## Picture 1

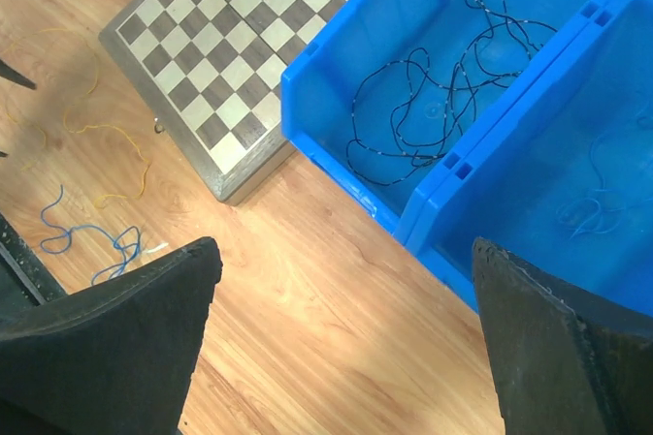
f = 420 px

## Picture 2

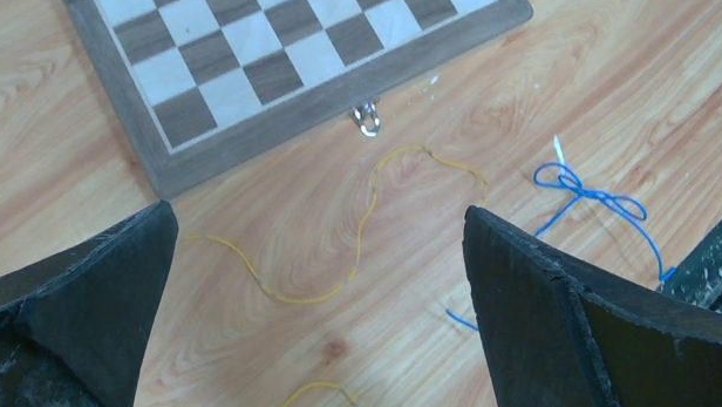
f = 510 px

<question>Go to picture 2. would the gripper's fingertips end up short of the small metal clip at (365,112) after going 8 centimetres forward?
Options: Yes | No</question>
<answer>Yes</answer>
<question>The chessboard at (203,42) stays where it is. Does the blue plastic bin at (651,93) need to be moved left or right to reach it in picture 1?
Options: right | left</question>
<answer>left</answer>
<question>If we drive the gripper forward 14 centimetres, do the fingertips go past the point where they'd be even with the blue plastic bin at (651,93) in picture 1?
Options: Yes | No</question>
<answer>No</answer>
